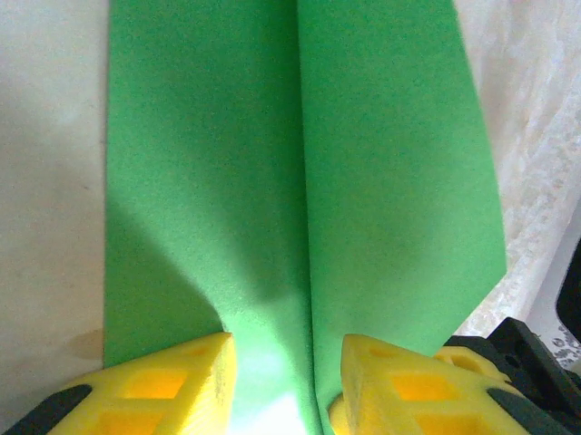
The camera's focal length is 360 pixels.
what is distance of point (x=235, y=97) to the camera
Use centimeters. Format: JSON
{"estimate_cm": 7.0}
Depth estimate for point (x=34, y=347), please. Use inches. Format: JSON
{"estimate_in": 2.4}
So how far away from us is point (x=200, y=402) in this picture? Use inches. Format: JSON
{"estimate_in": 2.4}
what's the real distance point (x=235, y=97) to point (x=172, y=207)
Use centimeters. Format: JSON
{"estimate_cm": 2.5}
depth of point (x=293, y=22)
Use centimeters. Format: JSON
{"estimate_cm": 7.3}
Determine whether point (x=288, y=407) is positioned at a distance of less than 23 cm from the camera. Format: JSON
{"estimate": true}
